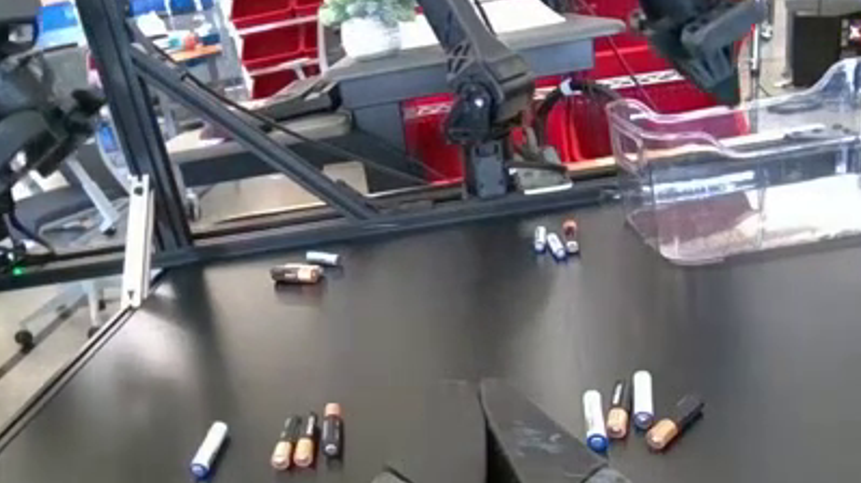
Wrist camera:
**Question:** Is the separation between the dark copper-tipped battery at pixel column 687, row 412 and the tool tip below 20 centimeters? Write 1 for yes and 0 for no.
**Answer:** 0

**Question:** Compute the distance along the gripper's forward axis from the finger tips to the white cylindrical battery at pixel column 592, row 406. Tell me briefly.
**Answer:** The white cylindrical battery at pixel column 592, row 406 is 24.5 centimeters ahead.

**Question:** Must the jaws be moved left so they line up with the white cylindrical battery at pixel column 592, row 406? Write 1 for yes and 0 for no.
**Answer:** 0

